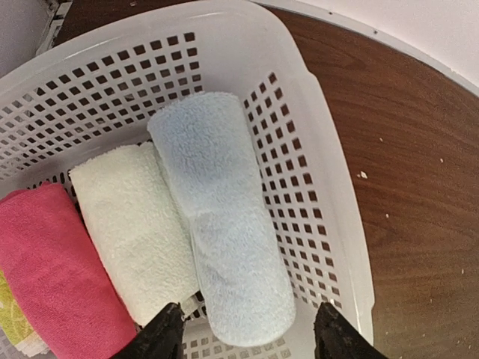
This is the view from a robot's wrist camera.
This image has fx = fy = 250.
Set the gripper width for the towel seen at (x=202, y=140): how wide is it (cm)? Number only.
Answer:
4.9
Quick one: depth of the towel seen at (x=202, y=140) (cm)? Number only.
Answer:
14.7
